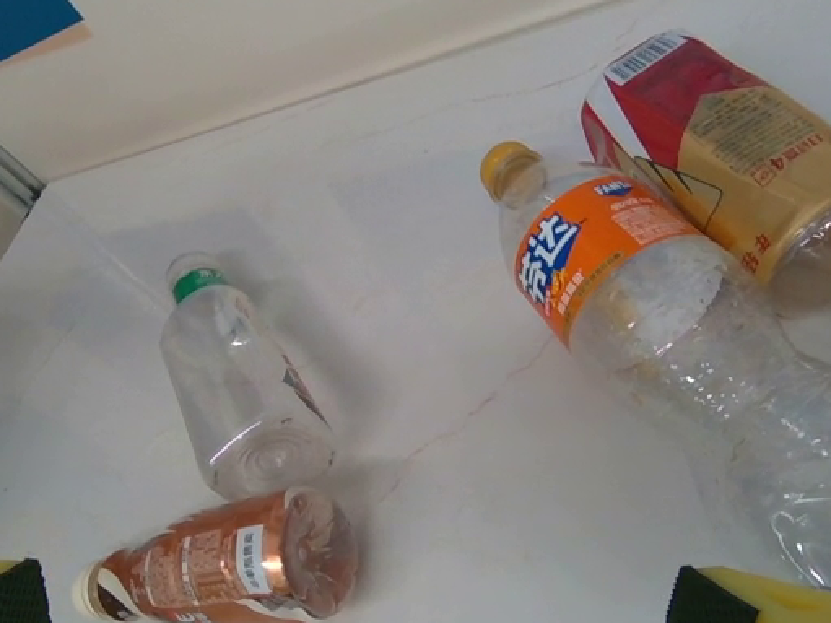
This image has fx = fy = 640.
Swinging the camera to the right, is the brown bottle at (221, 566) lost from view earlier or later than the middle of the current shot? earlier
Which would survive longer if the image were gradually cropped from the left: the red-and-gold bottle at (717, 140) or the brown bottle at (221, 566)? the red-and-gold bottle
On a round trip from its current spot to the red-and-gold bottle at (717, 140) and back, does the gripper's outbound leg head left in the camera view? no
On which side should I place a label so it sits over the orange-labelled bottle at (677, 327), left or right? right
